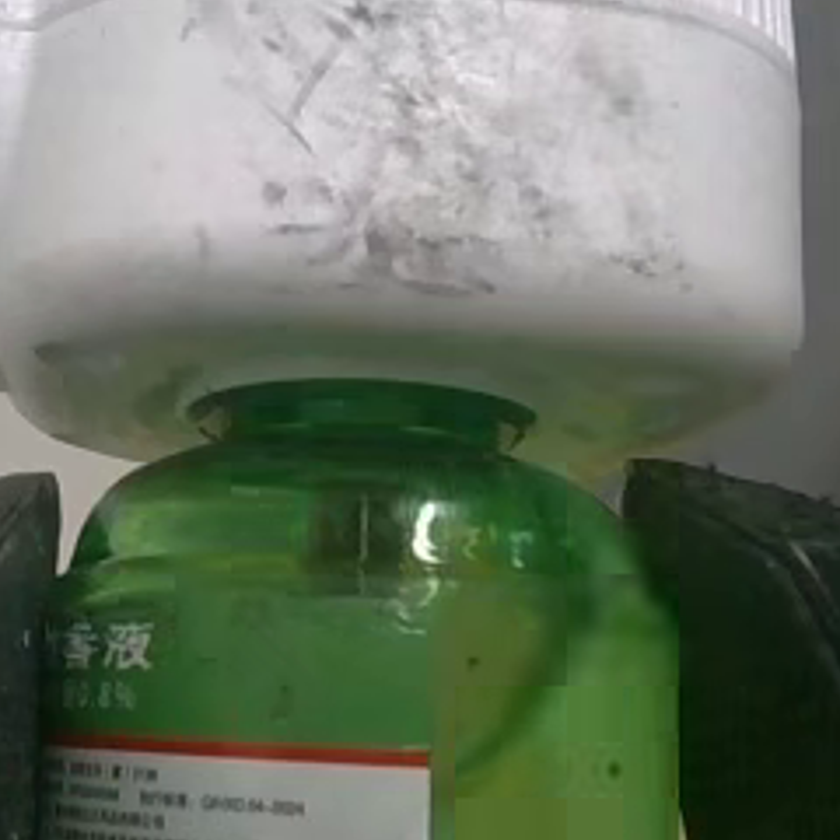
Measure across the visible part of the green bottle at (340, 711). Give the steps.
Real size: about 3.6 cm
Edge pixels: (46, 700), (672, 725)
Apparent size = sqrt((672 - 46)^2 + (725 - 700)^2) = 626 px
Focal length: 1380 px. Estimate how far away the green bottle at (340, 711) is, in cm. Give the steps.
Depth = focal length * real size / apparent size = 1380 * 3.6 / 626 = 7.9 cm
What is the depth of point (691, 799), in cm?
8.4
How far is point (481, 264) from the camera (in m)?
0.071
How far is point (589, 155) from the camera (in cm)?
7.2
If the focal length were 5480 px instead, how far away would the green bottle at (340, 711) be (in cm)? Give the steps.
Depth = focal length * real size / apparent size = 5480 * 3.6 / 626 = 31.5 cm
